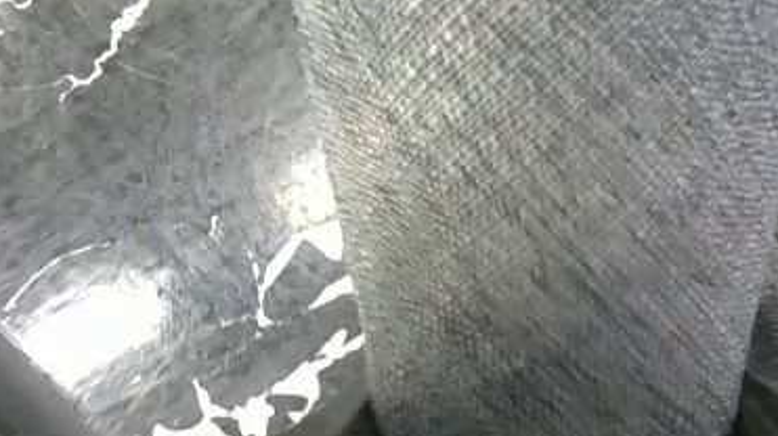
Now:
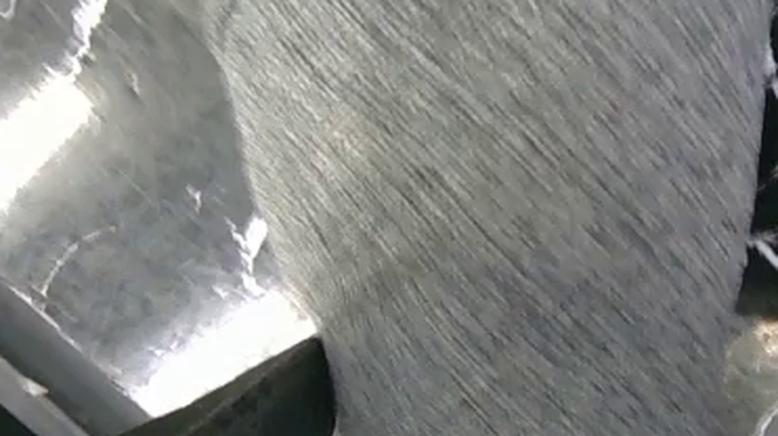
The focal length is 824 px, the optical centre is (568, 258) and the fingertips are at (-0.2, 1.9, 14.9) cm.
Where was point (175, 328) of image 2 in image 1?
[162, 354]
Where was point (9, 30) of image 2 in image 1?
[22, 23]
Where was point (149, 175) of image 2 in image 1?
[162, 193]
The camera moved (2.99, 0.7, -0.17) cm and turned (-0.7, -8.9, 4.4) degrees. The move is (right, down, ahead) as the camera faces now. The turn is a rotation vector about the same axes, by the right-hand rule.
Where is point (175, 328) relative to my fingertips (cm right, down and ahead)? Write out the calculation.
Same point in image 1: (162, 354)
Lens distortion: small
Corrected for the turn = (162, 354) rotated by (0.7, 8.9, -4.4) degrees = (319, 363)
Disparity in x = 319 − 175 = 144 px
Pixels from centre = 319 − 568 = -249 px
Depth = (focal length × move right − pixels from centre × move ahead) ÷ disparity = (824 × 2.99 − (-249) × (-0.17)) ÷ 144 = (2463.76 − 42.33) ÷ 144 = 2421.43 ÷ 144 = 16.8 cm
Right of the camera = (x − centre x) × depth ÷ focal length = (175 − 568) × 16.8 ÷ 824 = -8.0 cm
Down from the camera = (y − centre y) × depth ÷ focal length = (328 − 258) × 16.8 ÷ 824 = 1.4 cm
From the fingertips = (right, down, depth) − fingertips = (-8.0, 1.4, 16.8) − (-0.2, 1.9, 14.9) = (-7.8, -0.5, 1.9) cm
Between the fingers? no
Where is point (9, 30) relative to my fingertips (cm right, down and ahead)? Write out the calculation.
Same point in image 1: (22, 23)
Lens distortion: small
Corrected for the turn = (22, 23) rotated by (0.7, 8.9, -4.4) degrees = (174, 67)
Disparity in x = 174 − 9 = 165 px
Pixels from centre = 174 − 568 = -394 px
Depth = (focal length × move right − pixels from centre × move ahead) ÷ disparity = (824 × 2.99 − (-394) × (-0.17)) ÷ 165 = (2463.76 − 66.98) ÷ 165 = 2396.78 ÷ 165 = 14.5 cm
Right of the camera ≈ -10.0 cm
Down from the camera ≈ -4.1 cm
From the fingertips = (right, down, depth) − fingertips = (-10.0, -4.1, 14.5) − (-0.2, 1.9, 14.9) = (-9.8, -6.0, -0.4) cm
Between the fingers? no
